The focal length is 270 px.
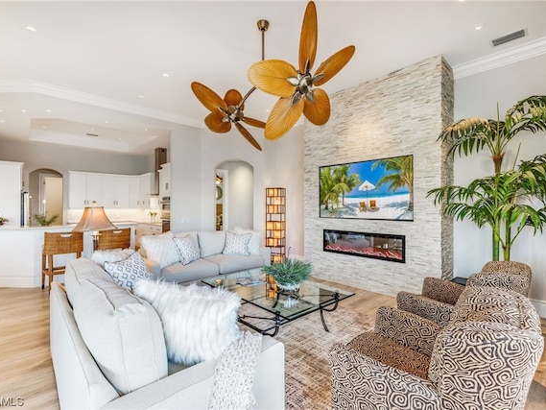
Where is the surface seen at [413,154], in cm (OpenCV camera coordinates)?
(197, -72, 391)

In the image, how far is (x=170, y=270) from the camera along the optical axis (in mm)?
3747

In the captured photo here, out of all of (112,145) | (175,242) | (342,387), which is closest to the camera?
(342,387)

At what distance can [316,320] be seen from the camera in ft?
10.5

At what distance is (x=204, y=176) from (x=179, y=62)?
2804 millimetres

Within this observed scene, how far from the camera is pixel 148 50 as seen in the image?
3.34m

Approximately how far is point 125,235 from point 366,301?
397 centimetres

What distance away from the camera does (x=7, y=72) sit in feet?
12.4

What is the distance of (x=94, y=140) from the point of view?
7478mm

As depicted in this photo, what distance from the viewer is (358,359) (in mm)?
1413

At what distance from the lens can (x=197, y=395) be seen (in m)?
1.14

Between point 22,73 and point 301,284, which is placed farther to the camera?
point 22,73

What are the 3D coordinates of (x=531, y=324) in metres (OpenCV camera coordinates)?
(1.04, 0.48, 1.13)

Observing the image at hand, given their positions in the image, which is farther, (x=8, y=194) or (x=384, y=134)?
(x=8, y=194)

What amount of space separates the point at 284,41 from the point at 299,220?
3917mm

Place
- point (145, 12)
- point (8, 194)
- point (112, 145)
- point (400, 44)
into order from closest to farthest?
1. point (145, 12)
2. point (400, 44)
3. point (8, 194)
4. point (112, 145)

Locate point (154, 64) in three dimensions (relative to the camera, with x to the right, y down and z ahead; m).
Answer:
(-1.62, -1.91, 3.69)

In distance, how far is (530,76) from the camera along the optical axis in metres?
3.44

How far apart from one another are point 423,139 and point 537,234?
5.70 ft

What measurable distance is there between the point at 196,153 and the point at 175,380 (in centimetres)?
541

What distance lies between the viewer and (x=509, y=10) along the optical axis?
280cm

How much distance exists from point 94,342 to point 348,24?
3.47 meters

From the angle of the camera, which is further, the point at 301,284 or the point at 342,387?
the point at 301,284
